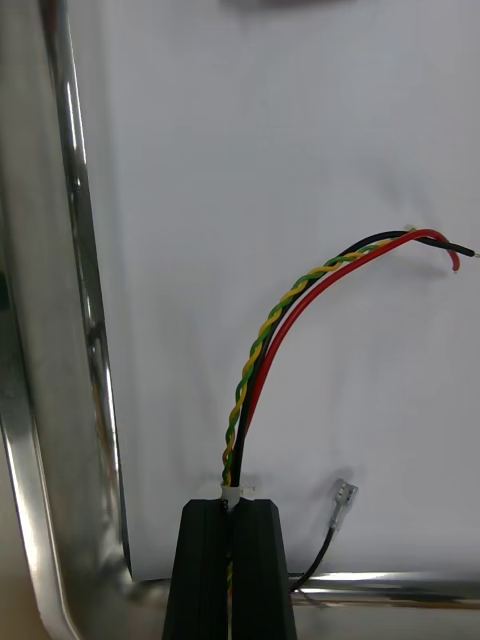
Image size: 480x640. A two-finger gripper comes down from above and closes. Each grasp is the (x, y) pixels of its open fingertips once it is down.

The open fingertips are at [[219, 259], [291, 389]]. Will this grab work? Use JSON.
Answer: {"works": true}

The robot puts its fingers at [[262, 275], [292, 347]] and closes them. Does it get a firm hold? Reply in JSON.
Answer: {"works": true}

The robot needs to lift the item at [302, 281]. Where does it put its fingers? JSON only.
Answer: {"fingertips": [[251, 269], [318, 345]]}

